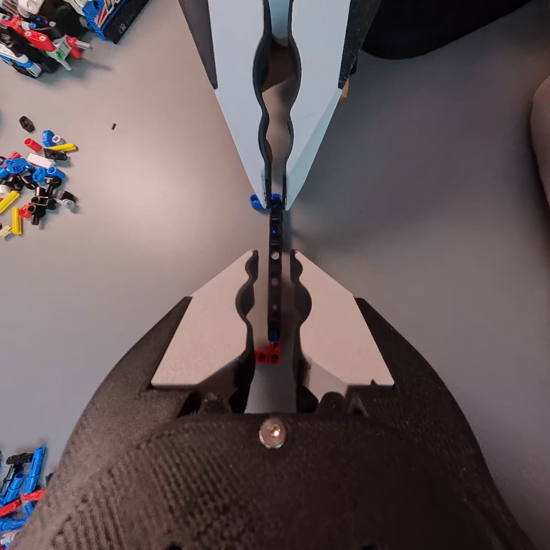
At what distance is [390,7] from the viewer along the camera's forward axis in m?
0.18

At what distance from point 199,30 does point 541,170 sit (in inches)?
9.15

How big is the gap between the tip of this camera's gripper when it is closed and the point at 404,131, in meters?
0.14

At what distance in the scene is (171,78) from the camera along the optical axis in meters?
0.21

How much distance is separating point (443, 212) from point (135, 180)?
0.24 metres

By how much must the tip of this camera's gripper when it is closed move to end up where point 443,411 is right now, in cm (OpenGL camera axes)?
(4.2, -4.9, 9.5)

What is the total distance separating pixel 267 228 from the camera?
0.17 m

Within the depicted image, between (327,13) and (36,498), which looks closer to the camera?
(327,13)

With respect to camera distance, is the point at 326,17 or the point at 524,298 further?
the point at 524,298

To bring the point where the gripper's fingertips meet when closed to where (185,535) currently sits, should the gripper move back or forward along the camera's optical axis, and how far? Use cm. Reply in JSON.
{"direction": "back", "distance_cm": 11.5}

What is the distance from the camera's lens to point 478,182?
0.17m

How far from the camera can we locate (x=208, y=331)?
79 millimetres

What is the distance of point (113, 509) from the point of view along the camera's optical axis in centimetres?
4.0

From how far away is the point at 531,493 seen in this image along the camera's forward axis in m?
0.13

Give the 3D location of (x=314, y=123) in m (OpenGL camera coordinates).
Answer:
(0.020, 0.077, -0.118)

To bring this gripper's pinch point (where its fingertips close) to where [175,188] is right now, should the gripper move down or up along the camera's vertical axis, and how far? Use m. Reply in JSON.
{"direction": "up", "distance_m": 0.056}

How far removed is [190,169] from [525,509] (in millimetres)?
305

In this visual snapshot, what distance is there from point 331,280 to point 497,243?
0.14 m

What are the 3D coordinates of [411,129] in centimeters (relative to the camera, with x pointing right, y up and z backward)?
(10.7, 11.4, -18.2)

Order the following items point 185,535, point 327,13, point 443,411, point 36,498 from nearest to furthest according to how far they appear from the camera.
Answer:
point 185,535, point 443,411, point 327,13, point 36,498

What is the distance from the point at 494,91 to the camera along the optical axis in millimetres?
183

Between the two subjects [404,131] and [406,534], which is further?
[404,131]

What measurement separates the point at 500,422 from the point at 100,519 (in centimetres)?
19.5

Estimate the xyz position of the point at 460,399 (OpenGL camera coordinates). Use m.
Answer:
(0.113, -0.076, -0.141)

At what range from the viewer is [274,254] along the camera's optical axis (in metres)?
0.16

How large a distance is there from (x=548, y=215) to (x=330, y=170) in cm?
15.3

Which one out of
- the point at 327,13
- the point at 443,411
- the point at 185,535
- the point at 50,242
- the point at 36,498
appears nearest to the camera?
the point at 185,535
